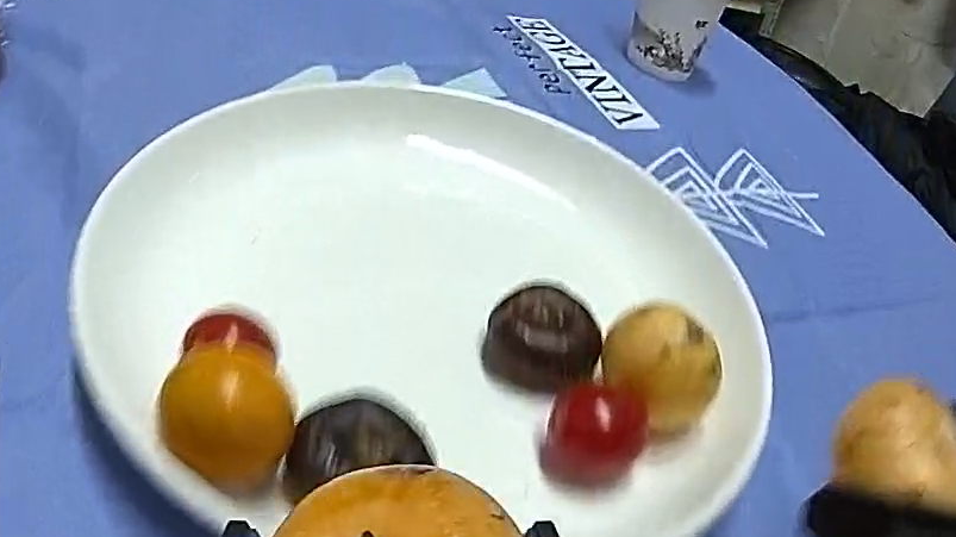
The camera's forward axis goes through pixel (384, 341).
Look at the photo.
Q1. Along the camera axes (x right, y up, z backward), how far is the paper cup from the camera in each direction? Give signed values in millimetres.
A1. (208, 238, -470)

